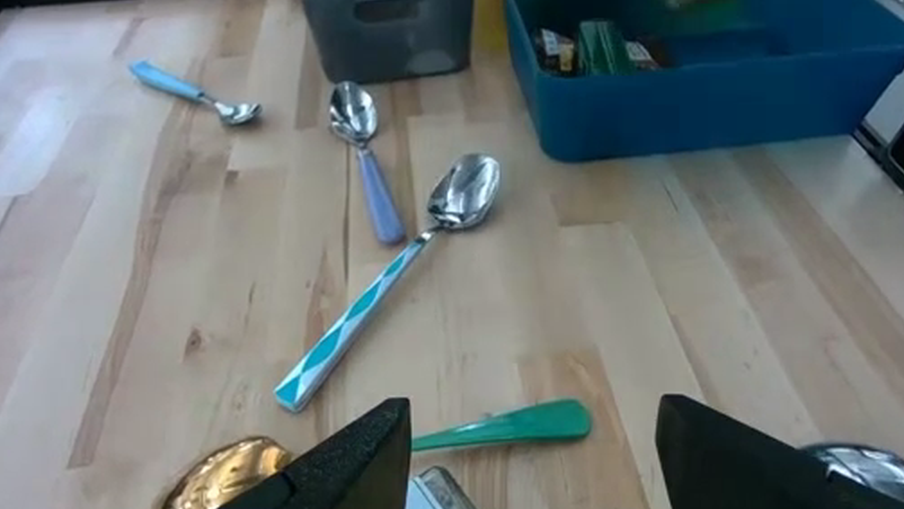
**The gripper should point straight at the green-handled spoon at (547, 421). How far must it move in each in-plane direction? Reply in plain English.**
Slide 1.9 cm right and 8.2 cm down.

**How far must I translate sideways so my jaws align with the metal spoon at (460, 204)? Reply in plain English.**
2.5 cm left, roughly.

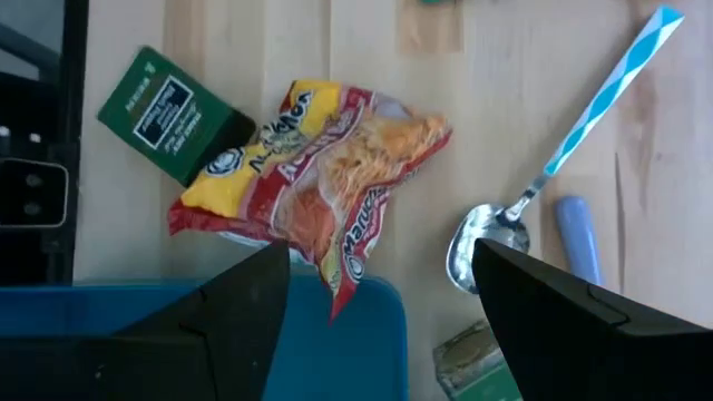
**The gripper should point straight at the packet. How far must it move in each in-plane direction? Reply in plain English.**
Slide 3.6 cm left and 0.2 cm up.

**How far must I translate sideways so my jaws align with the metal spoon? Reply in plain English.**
7.0 cm right, roughly.

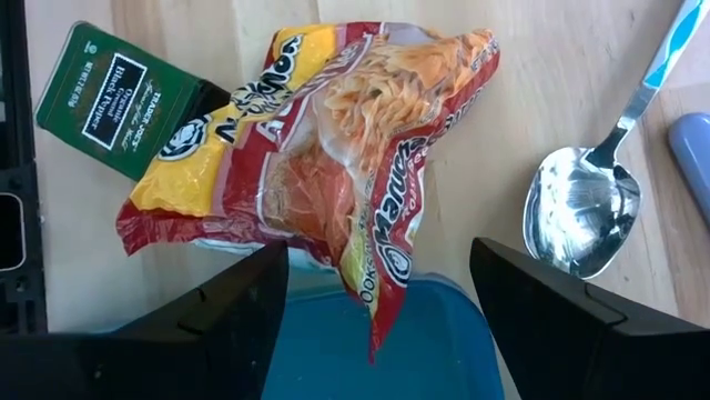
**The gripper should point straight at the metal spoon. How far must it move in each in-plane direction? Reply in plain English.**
Slide 8.0 cm right and 0.5 cm up.

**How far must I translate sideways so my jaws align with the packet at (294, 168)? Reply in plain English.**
2.7 cm left, roughly.

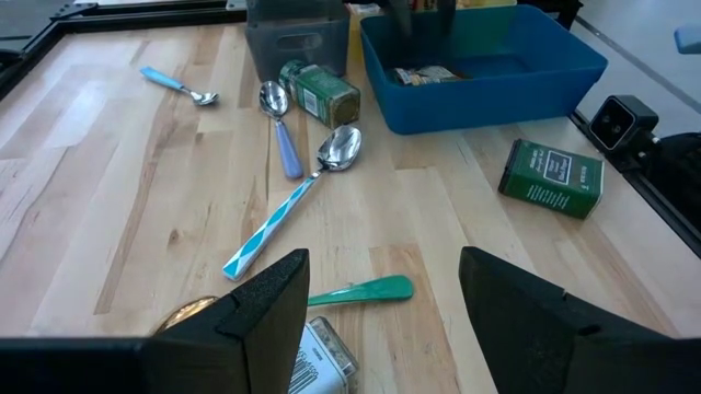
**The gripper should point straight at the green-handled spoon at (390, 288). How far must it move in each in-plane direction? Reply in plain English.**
Slide 1.8 cm right and 10.2 cm down.

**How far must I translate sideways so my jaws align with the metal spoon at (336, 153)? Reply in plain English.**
2.9 cm left, roughly.

